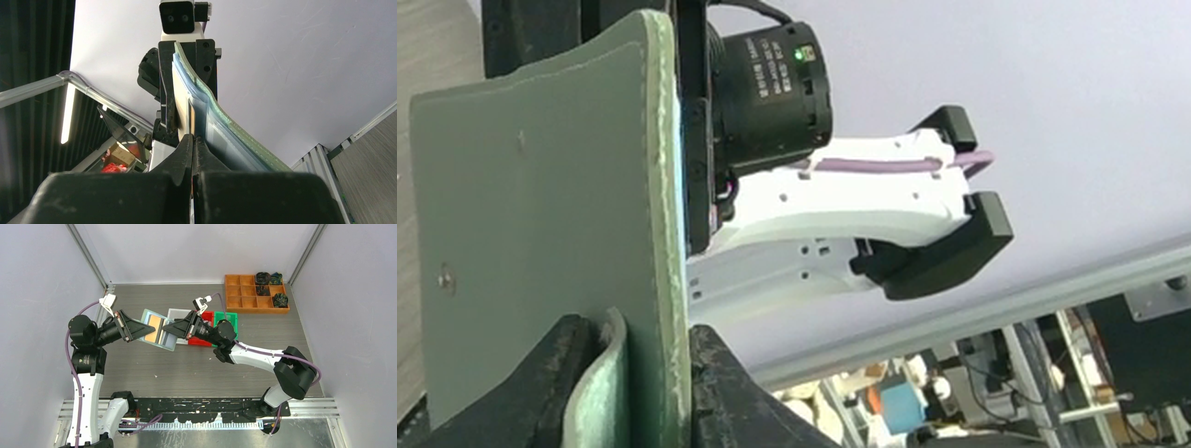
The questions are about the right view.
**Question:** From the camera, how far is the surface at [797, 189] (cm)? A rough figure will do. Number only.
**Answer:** 43

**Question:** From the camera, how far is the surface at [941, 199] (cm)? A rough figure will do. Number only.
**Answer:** 49

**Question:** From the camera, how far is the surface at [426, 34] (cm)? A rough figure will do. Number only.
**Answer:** 75

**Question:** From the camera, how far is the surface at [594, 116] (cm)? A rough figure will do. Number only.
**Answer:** 13

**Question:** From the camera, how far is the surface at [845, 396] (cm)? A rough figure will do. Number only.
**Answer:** 163

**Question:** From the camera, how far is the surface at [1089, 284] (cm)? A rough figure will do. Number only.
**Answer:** 93

